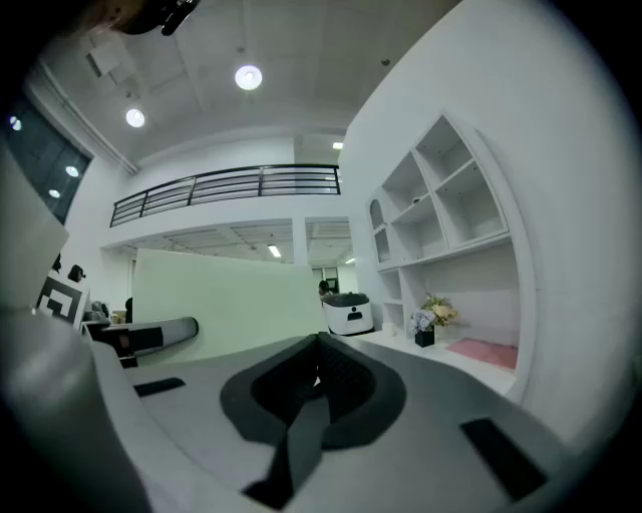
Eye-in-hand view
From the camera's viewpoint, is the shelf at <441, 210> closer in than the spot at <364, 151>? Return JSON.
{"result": true}
